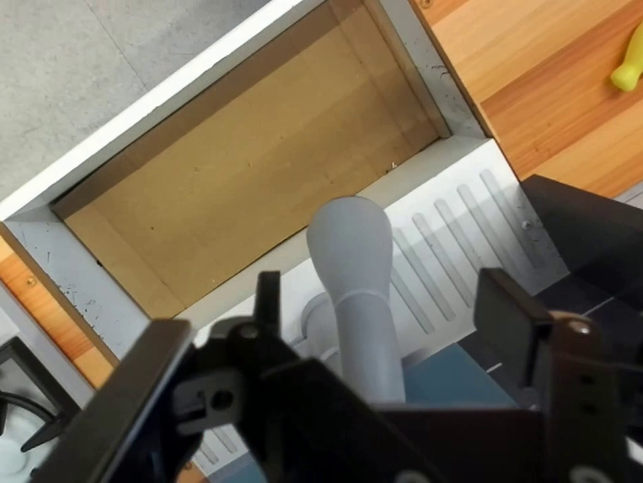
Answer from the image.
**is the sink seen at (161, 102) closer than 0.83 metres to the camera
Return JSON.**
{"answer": true}

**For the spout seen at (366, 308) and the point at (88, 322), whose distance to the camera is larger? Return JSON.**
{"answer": "point at (88, 322)"}

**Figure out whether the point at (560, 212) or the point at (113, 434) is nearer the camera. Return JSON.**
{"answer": "point at (113, 434)"}

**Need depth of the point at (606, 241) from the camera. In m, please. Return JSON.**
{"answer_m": 0.276}

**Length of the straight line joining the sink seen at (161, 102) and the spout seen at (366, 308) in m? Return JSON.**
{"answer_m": 0.245}

